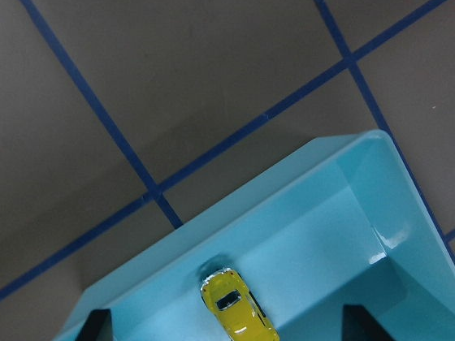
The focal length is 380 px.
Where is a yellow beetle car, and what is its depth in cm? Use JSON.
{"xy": [228, 298], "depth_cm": 38.2}
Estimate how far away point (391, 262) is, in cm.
42.9
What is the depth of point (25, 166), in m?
0.370
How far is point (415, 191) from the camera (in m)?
0.308
